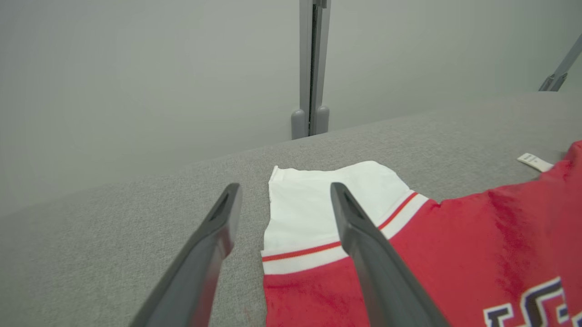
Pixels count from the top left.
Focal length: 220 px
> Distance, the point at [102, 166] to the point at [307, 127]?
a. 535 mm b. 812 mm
a.
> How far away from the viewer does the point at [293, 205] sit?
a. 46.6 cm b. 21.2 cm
b.
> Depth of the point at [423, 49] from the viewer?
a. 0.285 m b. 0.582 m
b.
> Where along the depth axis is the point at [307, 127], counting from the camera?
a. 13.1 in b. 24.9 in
b.
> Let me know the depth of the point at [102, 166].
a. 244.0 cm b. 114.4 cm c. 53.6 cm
c.
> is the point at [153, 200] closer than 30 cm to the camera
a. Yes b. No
a.
